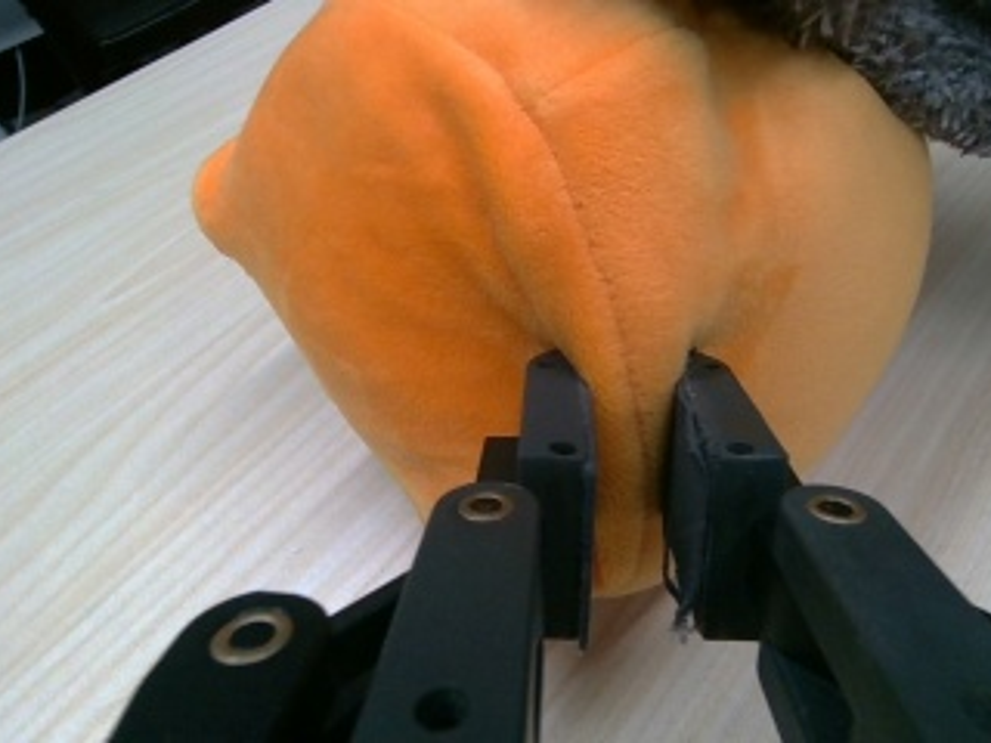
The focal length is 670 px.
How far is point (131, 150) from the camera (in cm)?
30.4
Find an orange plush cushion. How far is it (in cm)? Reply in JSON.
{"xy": [605, 181], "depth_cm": 9.9}
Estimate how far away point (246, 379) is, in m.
0.200
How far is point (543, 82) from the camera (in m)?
0.098
